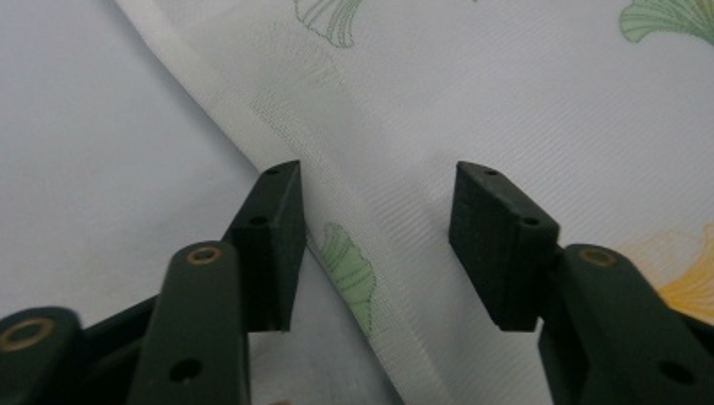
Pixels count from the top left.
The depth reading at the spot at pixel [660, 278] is 0.12 m.
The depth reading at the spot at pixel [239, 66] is 0.14 m.
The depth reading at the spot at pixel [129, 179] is 0.13 m.
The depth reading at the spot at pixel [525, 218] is 0.08 m.
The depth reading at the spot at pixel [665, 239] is 0.13 m.
